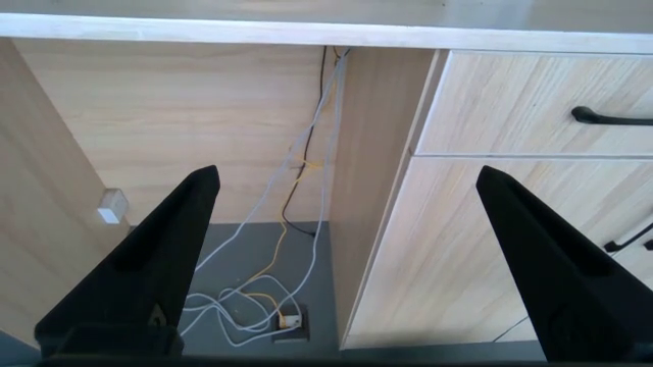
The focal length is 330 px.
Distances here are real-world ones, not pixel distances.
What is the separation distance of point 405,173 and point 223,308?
0.893 m

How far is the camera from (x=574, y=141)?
39.6 centimetres

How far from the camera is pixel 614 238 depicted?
1.893 ft

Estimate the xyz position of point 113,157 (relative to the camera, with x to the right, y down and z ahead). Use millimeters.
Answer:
(-643, -116, 1028)

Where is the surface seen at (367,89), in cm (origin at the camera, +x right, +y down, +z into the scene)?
(6.9, -18.5, 59.5)

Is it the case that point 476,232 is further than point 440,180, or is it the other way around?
point 476,232

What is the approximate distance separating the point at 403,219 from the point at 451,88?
21.7 cm

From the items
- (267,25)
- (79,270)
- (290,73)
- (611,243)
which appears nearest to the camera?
(267,25)

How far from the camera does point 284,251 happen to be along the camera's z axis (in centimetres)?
123.2

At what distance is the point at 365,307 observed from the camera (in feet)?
2.426

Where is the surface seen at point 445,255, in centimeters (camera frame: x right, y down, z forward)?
(19.9, 10.1, 58.5)

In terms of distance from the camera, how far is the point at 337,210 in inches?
41.15

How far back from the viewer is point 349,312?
2.716 feet

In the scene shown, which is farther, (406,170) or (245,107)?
(245,107)

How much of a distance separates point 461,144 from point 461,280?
370mm

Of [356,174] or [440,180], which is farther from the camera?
[356,174]

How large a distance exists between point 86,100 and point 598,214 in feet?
3.687

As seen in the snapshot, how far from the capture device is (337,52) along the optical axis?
0.806 meters

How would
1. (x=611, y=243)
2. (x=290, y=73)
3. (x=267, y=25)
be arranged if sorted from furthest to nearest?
1. (x=290, y=73)
2. (x=611, y=243)
3. (x=267, y=25)

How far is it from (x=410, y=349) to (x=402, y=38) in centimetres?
92.1

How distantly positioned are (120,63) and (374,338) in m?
0.929

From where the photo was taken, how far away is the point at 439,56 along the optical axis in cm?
31.0

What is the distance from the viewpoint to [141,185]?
1.122m
